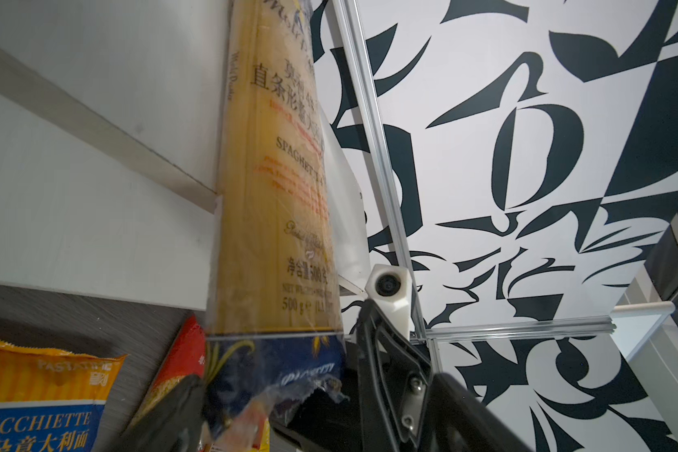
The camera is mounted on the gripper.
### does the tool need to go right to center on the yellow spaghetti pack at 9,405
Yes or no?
no

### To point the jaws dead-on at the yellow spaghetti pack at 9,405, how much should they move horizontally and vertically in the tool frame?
It's 28.3 cm left and 16.0 cm down.

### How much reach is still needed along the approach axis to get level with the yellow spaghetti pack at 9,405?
Around 9.9 cm forward.

